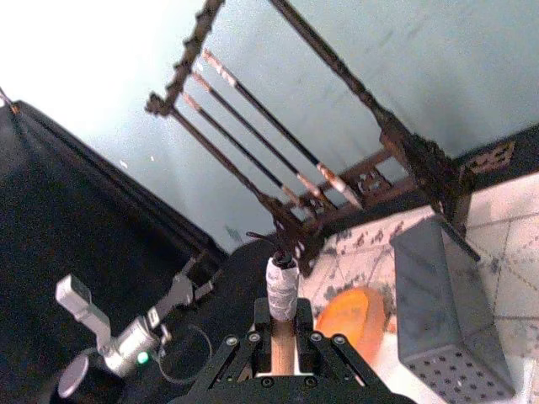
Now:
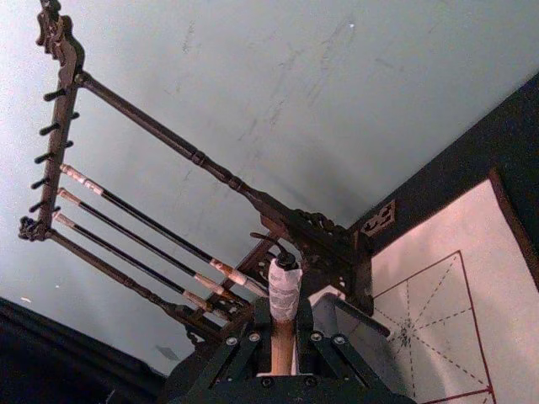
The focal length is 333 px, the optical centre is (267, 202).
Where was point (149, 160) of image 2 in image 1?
[267, 56]
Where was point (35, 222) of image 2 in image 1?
[163, 99]
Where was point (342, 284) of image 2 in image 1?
[441, 209]
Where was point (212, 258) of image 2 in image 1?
[319, 162]
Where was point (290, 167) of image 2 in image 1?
[410, 89]
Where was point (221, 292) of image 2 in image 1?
[317, 193]
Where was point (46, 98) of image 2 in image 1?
out of view
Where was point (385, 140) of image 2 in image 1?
[529, 77]
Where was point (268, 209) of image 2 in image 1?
[390, 128]
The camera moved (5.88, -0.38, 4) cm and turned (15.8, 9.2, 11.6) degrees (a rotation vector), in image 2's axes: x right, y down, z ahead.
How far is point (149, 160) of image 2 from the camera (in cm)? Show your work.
Match in image 1: (267, 56)
Lens distortion: small
Without the rotation = (267, 56) rotated by (-15.8, -9.2, -11.6) degrees = (196, 162)
Disparity in x = 196 - 149 = 47 px
Pixels from centre = 196 - 267 = -71 px
Depth = (focal length * move right - pixels from centre * move ahead) / disparity = (333 * 5.88 - (-71) * 4) / 47 = (1958.04 - (-284)) / 47 = 2242.04 / 47 = 47.7 cm
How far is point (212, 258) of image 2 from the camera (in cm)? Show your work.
Match in image 1: (319, 162)
Lens distortion: small
Without the rotation = (319, 162) rotated by (-15.8, -9.2, -11.6) degrees = (265, 250)
Disparity in x = 265 - 212 = 53 px
Pixels from centre = 265 - 267 = -2 px
Depth = (focal length * move right - pixels from centre * move ahead) / disparity = (333 * 5.88 - (-2) * 4) / 53 = (1958.04 - (-8)) / 53 = 1966.04 / 53 = 37.1 cm
